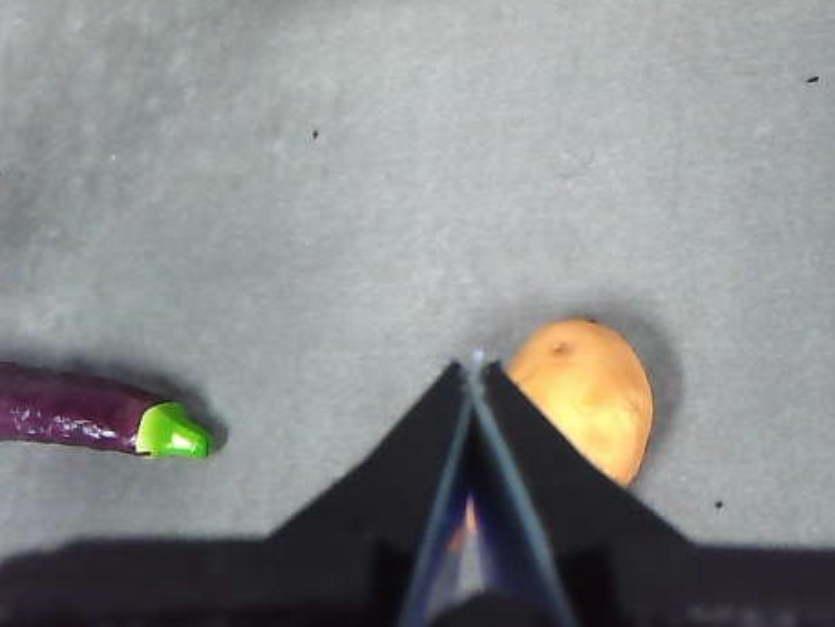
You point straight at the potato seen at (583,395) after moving 38 mm to the right and 95 mm down.
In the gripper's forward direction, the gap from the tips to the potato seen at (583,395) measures 140 mm.
